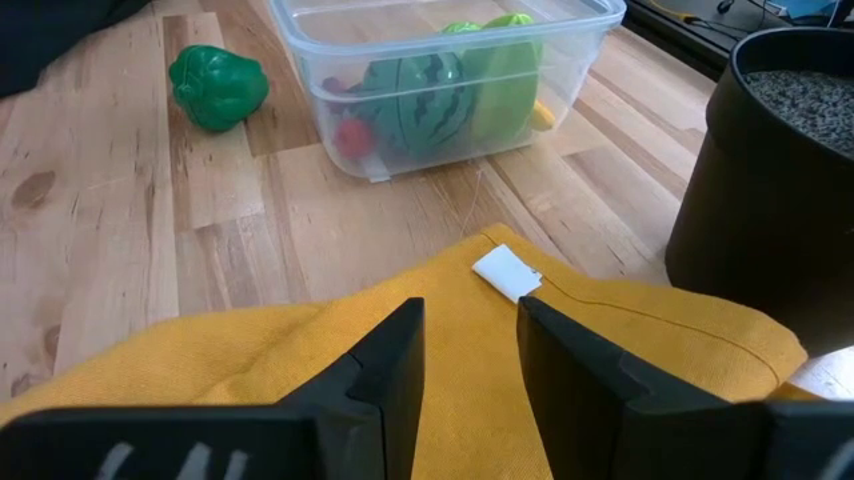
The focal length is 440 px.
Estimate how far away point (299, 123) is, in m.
0.282
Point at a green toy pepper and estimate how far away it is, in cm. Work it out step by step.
Location: (220, 87)
Edges: (202, 127), (228, 53)
Size in the image = sqrt((228 - 202)^2 + (127 - 53)^2) = 78 px
Real size ≈ 4.6 cm
Depth = focal length * real size / size in the image = 440 * 4.6 / 78 = 25.9 cm
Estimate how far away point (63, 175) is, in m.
0.236
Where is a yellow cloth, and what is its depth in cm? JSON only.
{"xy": [232, 358], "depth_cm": 15.1}
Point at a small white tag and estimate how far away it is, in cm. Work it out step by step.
Location: (514, 279)
Edges: (485, 254), (530, 291)
Size in the image = sqrt((530 - 485)^2 + (291 - 254)^2) = 58 px
Real size ≈ 2.5 cm
Depth = focal length * real size / size in the image = 440 * 2.5 / 58 = 19.0 cm
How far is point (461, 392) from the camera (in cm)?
16.4
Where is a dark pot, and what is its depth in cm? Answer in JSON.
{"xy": [761, 248], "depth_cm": 15.5}
